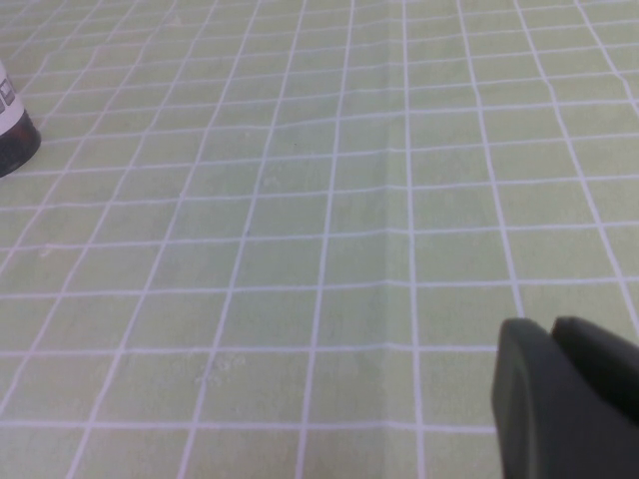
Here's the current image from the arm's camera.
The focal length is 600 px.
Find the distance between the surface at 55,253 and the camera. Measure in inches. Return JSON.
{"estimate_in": 14.2}
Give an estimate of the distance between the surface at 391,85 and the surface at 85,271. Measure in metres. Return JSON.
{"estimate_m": 0.248}
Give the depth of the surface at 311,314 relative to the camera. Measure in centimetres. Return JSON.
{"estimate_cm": 29.3}
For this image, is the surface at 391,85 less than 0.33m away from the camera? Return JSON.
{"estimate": false}
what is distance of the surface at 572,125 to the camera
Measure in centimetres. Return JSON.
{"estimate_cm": 37.0}
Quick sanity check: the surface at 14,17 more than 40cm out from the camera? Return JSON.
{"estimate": true}
